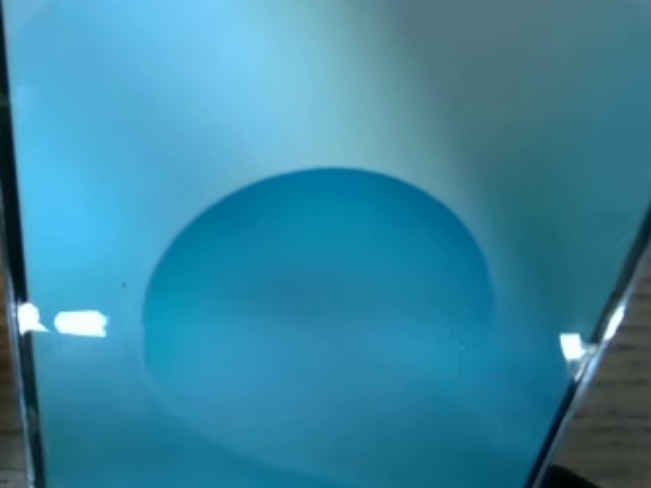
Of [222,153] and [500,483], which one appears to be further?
[500,483]

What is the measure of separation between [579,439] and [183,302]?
0.066 metres

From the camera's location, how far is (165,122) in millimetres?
61

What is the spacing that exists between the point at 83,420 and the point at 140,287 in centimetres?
2.1

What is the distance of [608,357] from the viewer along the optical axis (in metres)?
0.093

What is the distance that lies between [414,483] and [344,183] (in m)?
0.045

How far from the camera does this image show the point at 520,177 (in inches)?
2.71

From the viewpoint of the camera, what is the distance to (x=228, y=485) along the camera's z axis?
82 millimetres

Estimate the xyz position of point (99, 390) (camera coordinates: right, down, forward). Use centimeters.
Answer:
(-2.8, 1.8, 7.4)

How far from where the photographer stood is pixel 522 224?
0.234 feet

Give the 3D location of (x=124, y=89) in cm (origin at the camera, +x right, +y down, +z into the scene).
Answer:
(-1.9, -1.5, 5.9)

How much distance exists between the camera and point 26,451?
0.080 metres

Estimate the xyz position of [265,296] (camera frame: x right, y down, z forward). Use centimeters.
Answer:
(-0.7, 0.6, 7.0)

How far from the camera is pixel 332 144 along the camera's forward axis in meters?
0.064

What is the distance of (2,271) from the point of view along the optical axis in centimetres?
7.3

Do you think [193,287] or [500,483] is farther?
[500,483]

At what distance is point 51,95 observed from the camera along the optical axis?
0.059 meters

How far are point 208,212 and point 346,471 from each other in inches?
1.61

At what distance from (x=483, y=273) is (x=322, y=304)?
18 millimetres
